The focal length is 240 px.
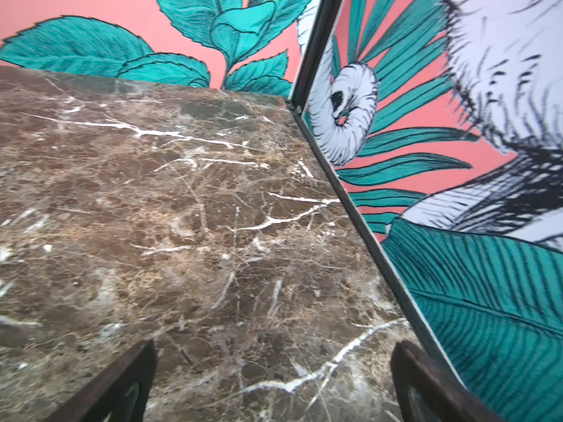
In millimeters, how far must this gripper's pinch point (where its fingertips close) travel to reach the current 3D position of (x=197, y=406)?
141

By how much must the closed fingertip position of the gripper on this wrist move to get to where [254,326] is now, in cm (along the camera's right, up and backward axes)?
(-2.2, -5.4, -13.7)

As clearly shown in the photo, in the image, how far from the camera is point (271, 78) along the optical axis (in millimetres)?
551

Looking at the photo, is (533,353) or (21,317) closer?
(21,317)

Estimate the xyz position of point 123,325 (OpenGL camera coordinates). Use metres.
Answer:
(-0.138, -0.094, -0.198)

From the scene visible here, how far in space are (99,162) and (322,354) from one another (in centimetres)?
33.8

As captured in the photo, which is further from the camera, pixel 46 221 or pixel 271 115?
pixel 271 115

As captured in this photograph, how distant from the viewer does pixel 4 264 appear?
0.654 feet

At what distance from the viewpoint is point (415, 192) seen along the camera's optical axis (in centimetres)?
34.9

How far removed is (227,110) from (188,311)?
35.1 centimetres

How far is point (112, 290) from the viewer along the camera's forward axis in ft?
0.695

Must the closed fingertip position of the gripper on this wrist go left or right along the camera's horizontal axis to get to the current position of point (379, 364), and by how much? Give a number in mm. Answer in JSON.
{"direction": "right", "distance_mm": 105}

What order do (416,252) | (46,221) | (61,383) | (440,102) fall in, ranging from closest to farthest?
(61,383), (46,221), (440,102), (416,252)

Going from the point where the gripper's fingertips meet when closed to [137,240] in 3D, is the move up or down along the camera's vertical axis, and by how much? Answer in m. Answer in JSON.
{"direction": "up", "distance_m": 0.023}

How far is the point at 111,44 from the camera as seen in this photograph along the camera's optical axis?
0.414m

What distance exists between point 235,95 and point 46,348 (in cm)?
46.1

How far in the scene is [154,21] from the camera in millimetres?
413

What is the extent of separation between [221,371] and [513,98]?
1.214 ft

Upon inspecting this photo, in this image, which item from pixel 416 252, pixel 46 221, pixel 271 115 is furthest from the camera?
pixel 271 115

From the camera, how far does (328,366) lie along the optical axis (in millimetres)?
227

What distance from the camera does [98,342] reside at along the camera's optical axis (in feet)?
0.611

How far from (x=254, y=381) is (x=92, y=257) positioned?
0.626 ft

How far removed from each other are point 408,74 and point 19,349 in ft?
1.659

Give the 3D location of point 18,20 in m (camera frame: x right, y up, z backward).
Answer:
(-0.405, 0.275, -0.356)

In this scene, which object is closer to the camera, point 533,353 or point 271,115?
point 533,353

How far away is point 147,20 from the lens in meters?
0.409

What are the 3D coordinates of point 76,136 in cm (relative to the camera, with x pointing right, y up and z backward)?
(-27.6, 9.4, -30.9)
